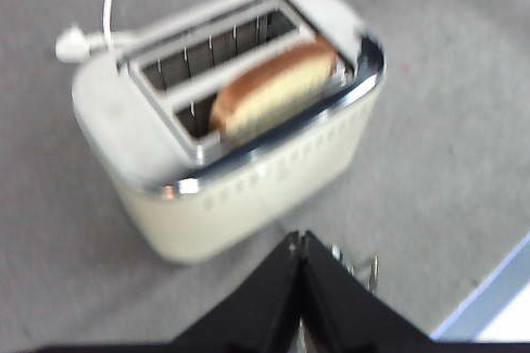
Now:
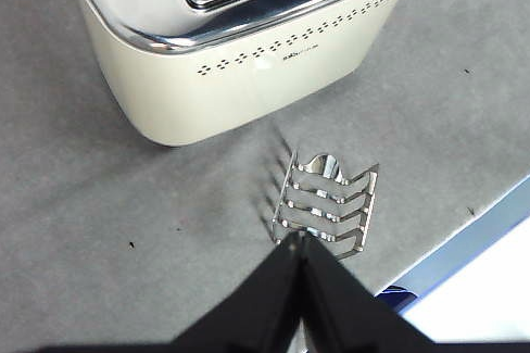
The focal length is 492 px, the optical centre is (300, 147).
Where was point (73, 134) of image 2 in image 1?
[101, 262]
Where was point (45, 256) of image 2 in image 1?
out of view
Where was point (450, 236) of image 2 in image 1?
[457, 312]
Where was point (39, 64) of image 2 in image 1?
[67, 203]
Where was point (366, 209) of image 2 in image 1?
hidden
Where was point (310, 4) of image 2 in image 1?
[292, 136]
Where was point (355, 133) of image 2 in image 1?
[355, 224]
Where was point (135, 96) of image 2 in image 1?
[152, 227]
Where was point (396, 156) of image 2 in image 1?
[396, 241]
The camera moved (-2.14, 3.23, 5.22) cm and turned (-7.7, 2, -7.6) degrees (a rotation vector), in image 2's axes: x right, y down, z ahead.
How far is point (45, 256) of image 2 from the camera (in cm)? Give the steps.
In image 1: out of view, so can't triangulate
Depth by eye ≈ 39.8 cm
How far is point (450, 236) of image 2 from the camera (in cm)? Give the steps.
In image 1: (457, 312)
Lens distortion: small
Corrected for the turn = (457, 312) rotated by (7.7, -2, 7.6) degrees = (415, 257)
Parallax in x = 415 − 450 = -35 px
Pixels from centre = 415 − 300 = 115 px
Depth = (focal length × move right − pixels from centre × move ahead) / parallax = (492 × (-2.14) − 115 × 5.22) / (-35) = (-1052.88 − 600.3) / (-35) = -1653.18 / (-35) = 47.2 cm
